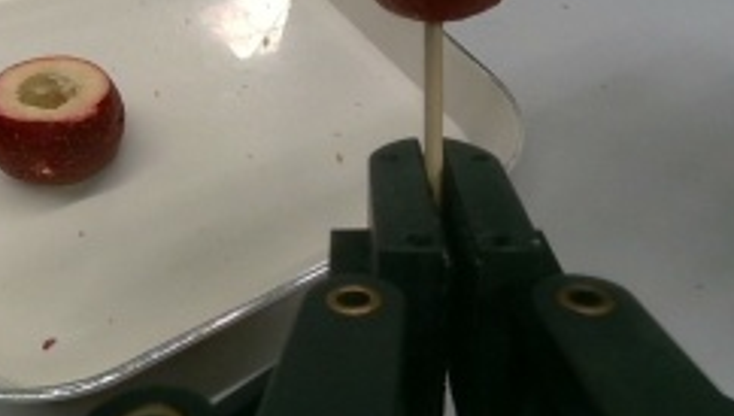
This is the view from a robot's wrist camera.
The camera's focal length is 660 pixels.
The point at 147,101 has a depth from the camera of 179 millimetres.
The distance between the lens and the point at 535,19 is 244 millimetres.
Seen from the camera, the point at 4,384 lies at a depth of 124 millimetres.
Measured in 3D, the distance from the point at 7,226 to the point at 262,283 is 59 millimetres.
